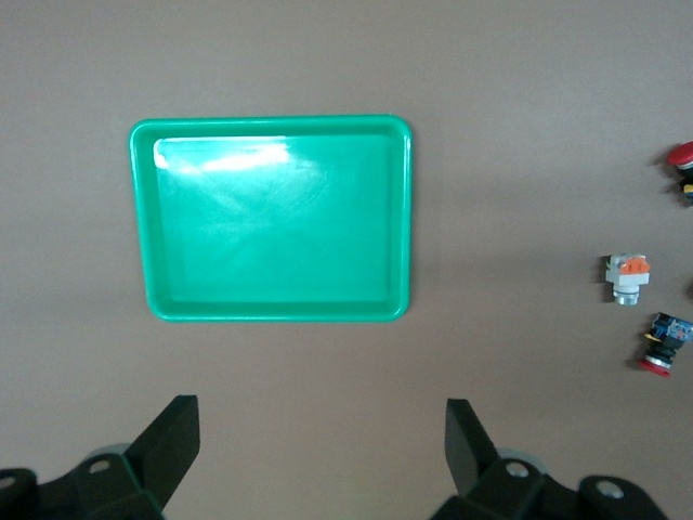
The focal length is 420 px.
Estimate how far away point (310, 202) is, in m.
0.531
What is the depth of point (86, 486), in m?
0.096
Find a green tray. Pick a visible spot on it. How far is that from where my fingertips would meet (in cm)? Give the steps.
Where the fingertips would meet: pixel (323, 423), depth ≈ 16.4 cm
Green tray: pixel (272, 216), depth ≈ 53.6 cm
Ahead = object depth − fingertip depth = 53.6 − 16.4 = 37.2 cm
Right of the fingertips ≈ -8.9 cm
Down from the fingertips ≈ -12.4 cm
Distance = √(ahead² + right² + down²) = √(37.2² + (-8.9)² + (-12.4)²) = 40.2 cm
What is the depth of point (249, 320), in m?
0.546
